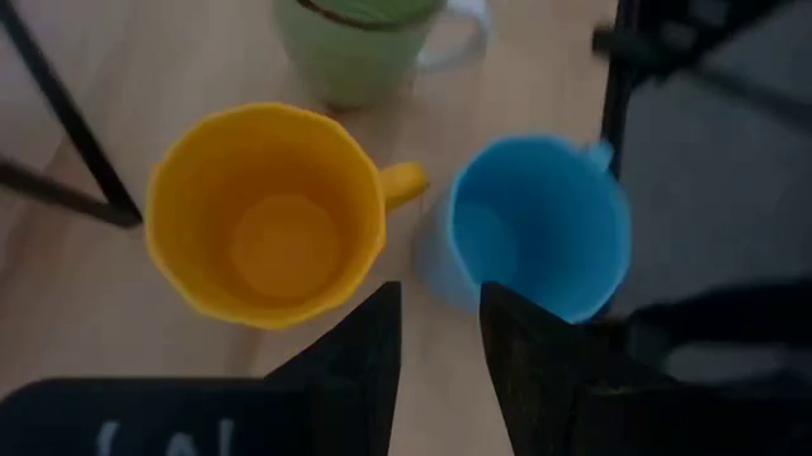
Shifting the green mug located at <353, 39> onto where the thin black bar located at <119, 213> is means going, along the camera's axes, 130 millimeters to the left, 76 millimeters down and 35 millimeters forward.
In the frame, the yellow mug located at <272, 196> relative to the thin black bar located at <119, 213> is on the right.
